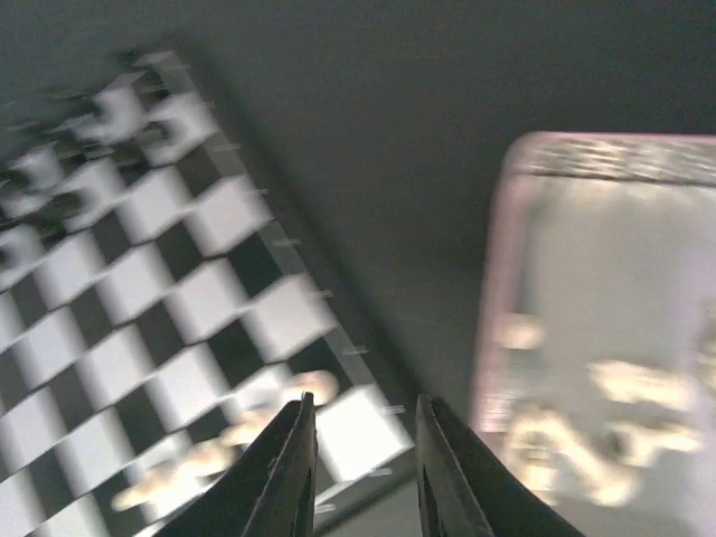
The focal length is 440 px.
The forward distance from the fingertips along the gripper's axis to the board at 168,319 is 12.2 cm.
The white pawn at 319,383 lies roughly 11.1 cm from the fingertips.
The board at 168,319 lies to the gripper's left.
